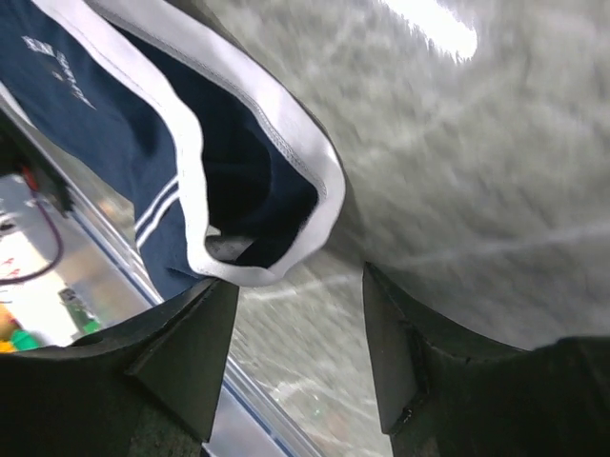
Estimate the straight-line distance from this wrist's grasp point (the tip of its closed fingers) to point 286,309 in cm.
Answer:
6.9

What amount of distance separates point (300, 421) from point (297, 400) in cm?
3.4

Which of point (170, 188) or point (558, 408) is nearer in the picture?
point (558, 408)

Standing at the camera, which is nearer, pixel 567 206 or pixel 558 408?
pixel 558 408

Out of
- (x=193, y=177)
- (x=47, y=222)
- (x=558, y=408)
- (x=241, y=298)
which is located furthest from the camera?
(x=47, y=222)

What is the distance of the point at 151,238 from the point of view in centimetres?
14.7

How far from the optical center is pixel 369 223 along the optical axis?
5.34 inches

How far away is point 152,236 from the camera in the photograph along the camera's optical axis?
14.5 cm

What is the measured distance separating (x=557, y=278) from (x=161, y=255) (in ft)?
0.432

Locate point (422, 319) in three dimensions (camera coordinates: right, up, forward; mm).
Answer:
(27, -22, 90)

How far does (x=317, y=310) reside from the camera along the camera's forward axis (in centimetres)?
19.0

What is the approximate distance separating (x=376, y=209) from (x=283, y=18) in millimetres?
68

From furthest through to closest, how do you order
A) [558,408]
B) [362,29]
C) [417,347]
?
[362,29], [417,347], [558,408]

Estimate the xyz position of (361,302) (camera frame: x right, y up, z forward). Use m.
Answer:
(0.022, -0.033, 0.163)

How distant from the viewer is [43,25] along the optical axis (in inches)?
5.20

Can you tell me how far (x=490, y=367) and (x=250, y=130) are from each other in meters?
0.116

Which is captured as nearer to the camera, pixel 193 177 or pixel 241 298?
pixel 193 177

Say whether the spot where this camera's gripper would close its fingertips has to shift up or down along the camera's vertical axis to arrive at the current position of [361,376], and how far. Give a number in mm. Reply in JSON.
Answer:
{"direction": "down", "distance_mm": 60}

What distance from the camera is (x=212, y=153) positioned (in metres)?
0.139

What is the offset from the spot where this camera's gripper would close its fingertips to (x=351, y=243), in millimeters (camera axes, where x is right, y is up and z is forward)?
(21, 12, -2)

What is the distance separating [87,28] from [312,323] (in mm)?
160

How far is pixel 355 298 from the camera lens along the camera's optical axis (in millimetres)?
164

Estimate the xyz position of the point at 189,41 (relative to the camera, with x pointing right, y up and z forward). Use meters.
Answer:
(-0.043, 0.065, 0.131)

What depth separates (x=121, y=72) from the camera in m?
0.128

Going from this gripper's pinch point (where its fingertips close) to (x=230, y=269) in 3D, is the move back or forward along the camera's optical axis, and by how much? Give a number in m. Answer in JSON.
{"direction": "back", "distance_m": 0.020}

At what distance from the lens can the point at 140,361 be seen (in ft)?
0.219

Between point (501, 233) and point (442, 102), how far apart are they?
40 mm
